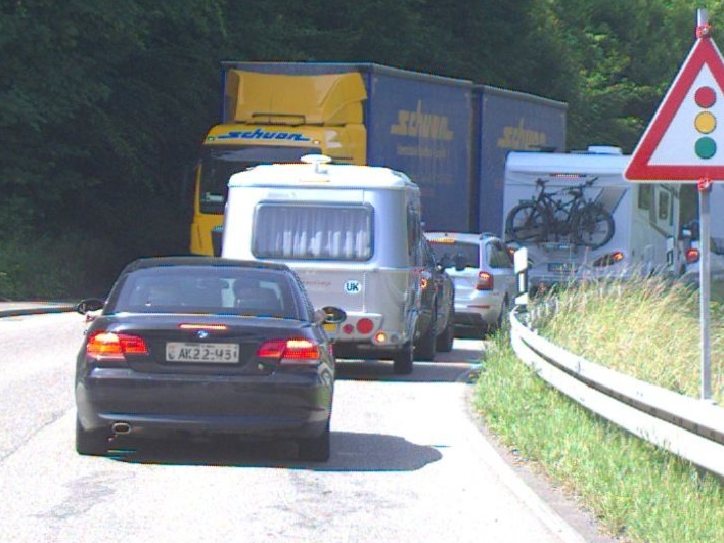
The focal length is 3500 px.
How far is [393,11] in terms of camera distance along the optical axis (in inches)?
2865

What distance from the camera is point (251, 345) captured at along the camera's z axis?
22969mm

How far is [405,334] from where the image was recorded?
3566 cm

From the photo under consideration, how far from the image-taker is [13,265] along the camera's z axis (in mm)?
54016

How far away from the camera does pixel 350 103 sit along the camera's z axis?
2253 inches

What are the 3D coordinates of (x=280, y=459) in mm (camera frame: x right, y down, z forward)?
(-556, 1286, 24041)

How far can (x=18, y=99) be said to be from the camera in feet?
184

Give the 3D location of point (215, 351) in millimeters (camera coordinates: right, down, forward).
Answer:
(-965, 517, 22970)

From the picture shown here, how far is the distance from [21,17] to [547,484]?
33087 mm

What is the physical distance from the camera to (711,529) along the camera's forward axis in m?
16.7

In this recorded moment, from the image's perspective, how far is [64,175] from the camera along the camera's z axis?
56993mm

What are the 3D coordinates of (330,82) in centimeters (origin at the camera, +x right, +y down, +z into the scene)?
(-51, -309, 5762)

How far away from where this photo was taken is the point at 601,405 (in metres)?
24.9
